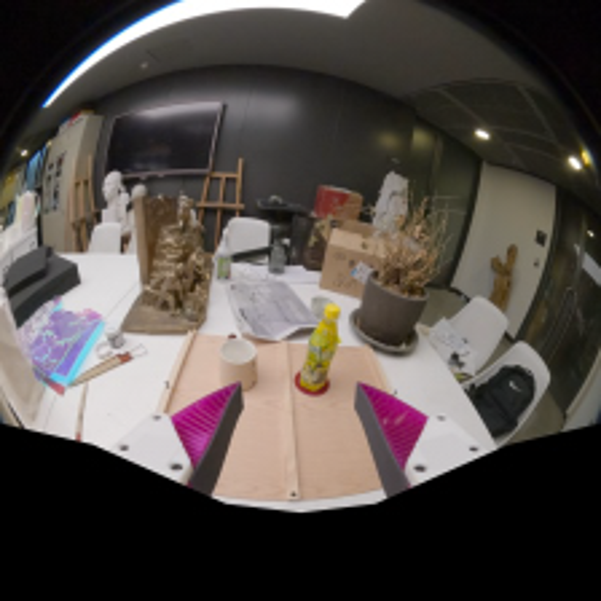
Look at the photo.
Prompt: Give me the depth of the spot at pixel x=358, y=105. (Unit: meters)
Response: In camera coordinates, the spot at pixel x=358, y=105 has a depth of 2.000 m.

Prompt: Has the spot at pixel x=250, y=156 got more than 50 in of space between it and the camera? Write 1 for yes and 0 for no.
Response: 1

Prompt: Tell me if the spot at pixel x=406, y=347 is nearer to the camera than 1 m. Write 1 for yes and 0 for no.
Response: 1

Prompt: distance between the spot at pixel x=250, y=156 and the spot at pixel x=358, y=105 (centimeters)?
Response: The real-world distance between the spot at pixel x=250, y=156 and the spot at pixel x=358, y=105 is approximately 145.7 cm.

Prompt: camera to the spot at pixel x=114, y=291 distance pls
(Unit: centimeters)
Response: Seen from the camera, the spot at pixel x=114, y=291 lies at a depth of 75.8 cm.

